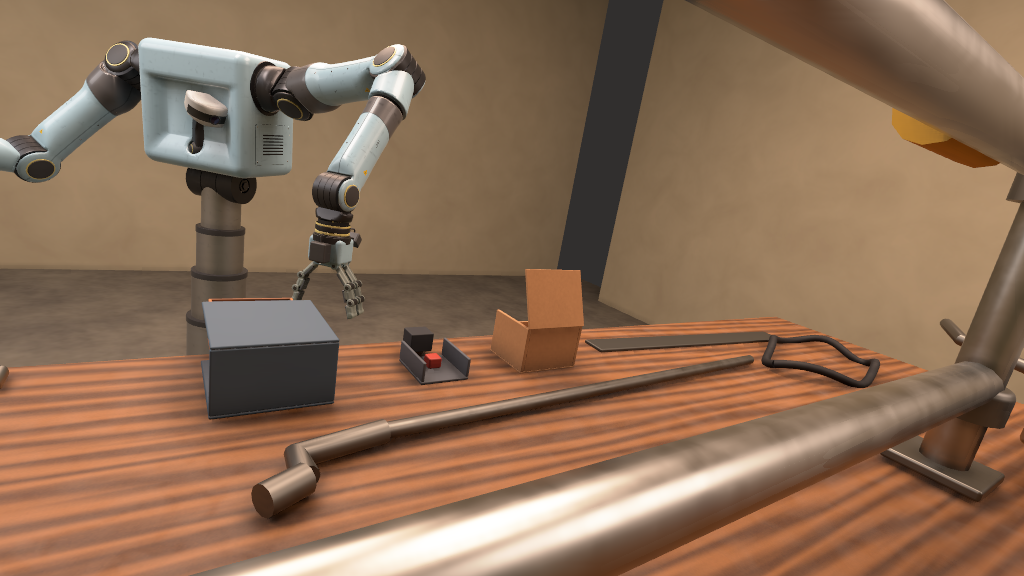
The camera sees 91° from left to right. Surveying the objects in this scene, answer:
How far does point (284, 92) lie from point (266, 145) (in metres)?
0.169

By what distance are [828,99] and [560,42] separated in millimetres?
2459

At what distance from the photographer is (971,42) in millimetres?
311

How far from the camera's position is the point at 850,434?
0.419 m

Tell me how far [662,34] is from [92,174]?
4.230 m

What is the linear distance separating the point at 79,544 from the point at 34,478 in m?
0.109

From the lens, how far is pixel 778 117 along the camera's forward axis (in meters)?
3.358

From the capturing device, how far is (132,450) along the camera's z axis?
502mm

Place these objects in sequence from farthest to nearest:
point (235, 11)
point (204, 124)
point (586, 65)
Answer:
point (586, 65), point (235, 11), point (204, 124)

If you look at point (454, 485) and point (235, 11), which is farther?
point (235, 11)

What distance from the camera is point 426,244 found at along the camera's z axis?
4549mm

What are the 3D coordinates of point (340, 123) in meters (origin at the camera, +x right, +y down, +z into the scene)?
(-1.316, -1.263, 3.849)

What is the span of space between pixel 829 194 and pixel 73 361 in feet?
13.336

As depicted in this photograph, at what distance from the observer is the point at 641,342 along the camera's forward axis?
109.2cm

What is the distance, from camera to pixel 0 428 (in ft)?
1.643

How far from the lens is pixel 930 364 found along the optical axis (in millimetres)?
2694

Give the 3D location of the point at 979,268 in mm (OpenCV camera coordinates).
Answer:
(2359, -98, 2531)

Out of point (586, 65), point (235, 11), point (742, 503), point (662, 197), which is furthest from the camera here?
point (586, 65)

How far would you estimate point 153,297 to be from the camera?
300.3 centimetres

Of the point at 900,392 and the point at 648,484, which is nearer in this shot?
the point at 648,484

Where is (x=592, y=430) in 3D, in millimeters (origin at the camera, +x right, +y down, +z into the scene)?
(112, 198, 697)

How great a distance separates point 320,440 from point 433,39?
4.154 meters

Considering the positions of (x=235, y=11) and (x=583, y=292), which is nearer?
(x=235, y=11)
